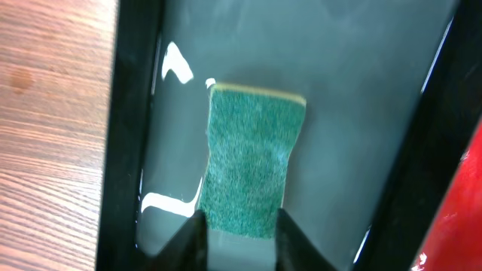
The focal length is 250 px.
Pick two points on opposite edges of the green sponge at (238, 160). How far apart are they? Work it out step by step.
Actual span ≈ 4.7 cm
Opposite edges: (209, 156), (286, 167)
Span in the image = √((286 - 209)² + (167 - 156)²) = 78 px
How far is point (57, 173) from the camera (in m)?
0.192
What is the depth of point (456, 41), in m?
0.138
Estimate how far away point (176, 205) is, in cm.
18.6
